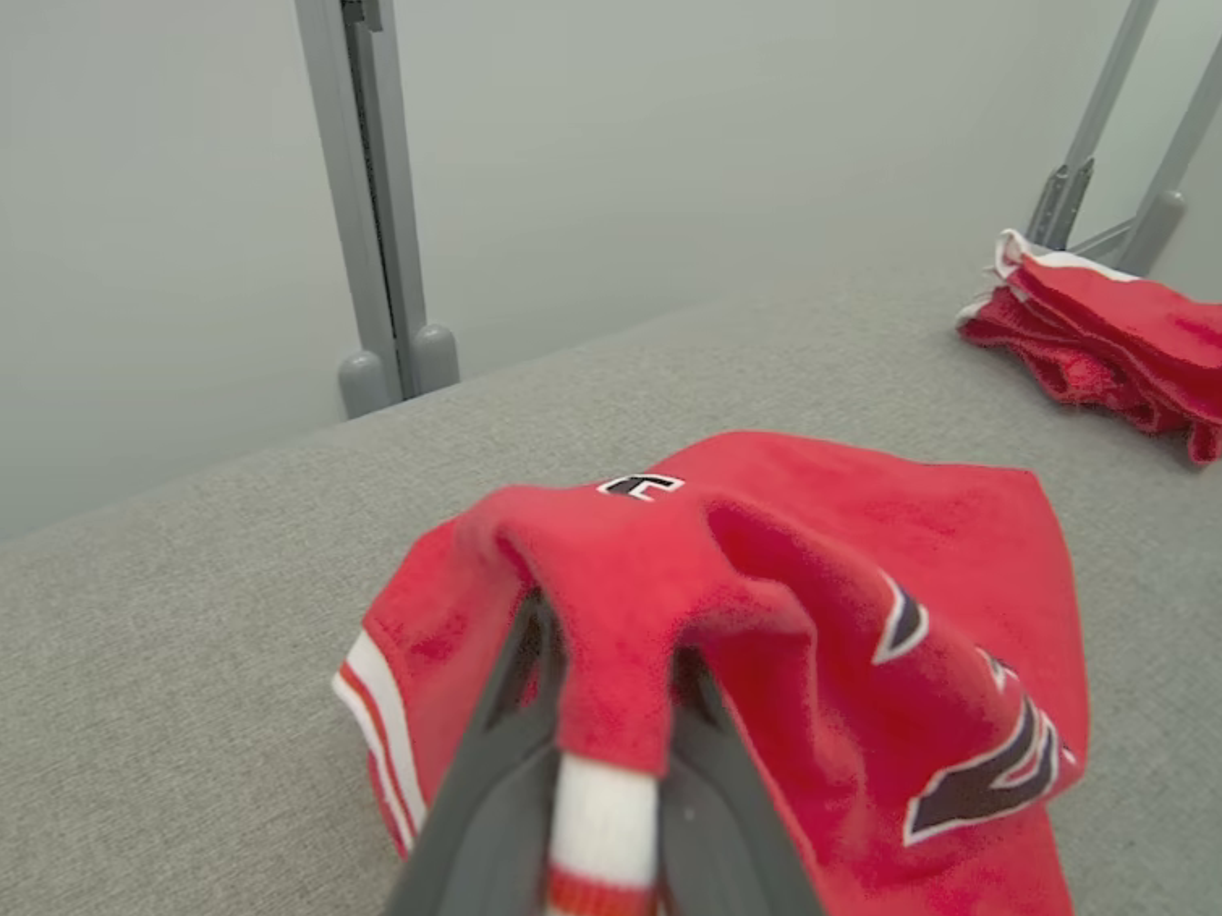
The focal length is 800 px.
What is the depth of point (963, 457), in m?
0.372
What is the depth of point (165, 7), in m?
0.444
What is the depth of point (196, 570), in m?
0.308
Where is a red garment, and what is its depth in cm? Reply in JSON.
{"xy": [1146, 353], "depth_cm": 36.7}
